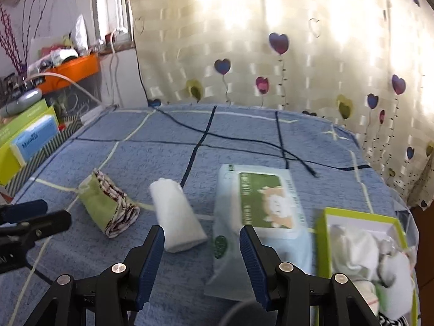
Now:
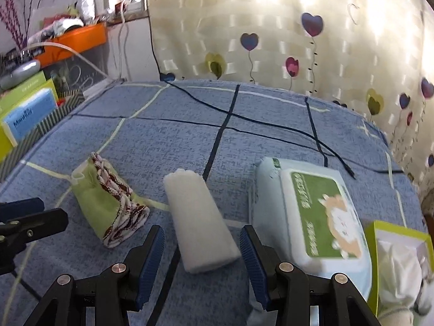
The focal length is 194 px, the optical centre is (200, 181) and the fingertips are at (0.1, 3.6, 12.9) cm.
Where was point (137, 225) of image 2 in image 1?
[131, 221]
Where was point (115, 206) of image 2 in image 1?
[114, 205]
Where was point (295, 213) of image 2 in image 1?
[237, 199]
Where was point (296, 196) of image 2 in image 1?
[239, 189]
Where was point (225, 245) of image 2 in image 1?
[195, 232]
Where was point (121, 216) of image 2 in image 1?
[118, 212]
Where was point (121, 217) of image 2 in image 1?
[118, 213]
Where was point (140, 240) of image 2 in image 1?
[132, 232]
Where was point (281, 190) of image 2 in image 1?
[231, 187]
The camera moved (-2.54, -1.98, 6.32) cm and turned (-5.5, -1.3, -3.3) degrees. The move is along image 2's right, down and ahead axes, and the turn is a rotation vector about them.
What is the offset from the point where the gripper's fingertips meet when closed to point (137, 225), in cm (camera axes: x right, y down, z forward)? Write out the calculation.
Match in image 1: (131, 221)
Lens distortion: small
Corrected for the turn = (131, 221) rotated by (5.5, 1.3, 3.3) degrees = (135, 198)
Disparity in y = 198 - 225 = -27 px
Pixels from centre = 198 - 181 = 17 px
Depth = (focal length × move down - pixels from centre × move ahead) / disparity = (194 × (-1.98) - 17 × 6.32) / (-27) = (-384.12 - 107.44) / (-27) = -491.56 / (-27) = 18.2 cm
Right of the camera ≈ -6.2 cm
Down from the camera ≈ 4.3 cm
Offset = (right, down, depth) - fingertips = (-6.2, 4.3, 18.2) - (0.1, 3.6, 12.9) = (-6.3, 0.7, 5.3) cm
Between the fingers? no
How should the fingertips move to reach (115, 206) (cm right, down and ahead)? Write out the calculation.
Match in image 1: (114, 205)
Lens distortion: small
Corrected for the turn = (114, 205) rotated by (5.5, 1.3, 3.3) degrees = (119, 181)
Disparity in y = 181 - 206 = -25 px
Pixels from centre = 181 - 181 = 0 px
Depth = (focal length × move down - pixels from centre × move ahead) / disparity = (194 × (-1.98) - 0 × 6.32) / (-25) = (-384.12 - 0) / (-25) = -384.12 / (-25) = 15.4 cm
Right of the camera ≈ -7.3 cm
Down from the camera ≈ 2.1 cm
Offset = (right, down, depth) - fingertips = (-7.3, 2.1, 15.4) - (0.1, 3.6, 12.9) = (-7.4, -1.5, 2.5) cm
Between the fingers? no
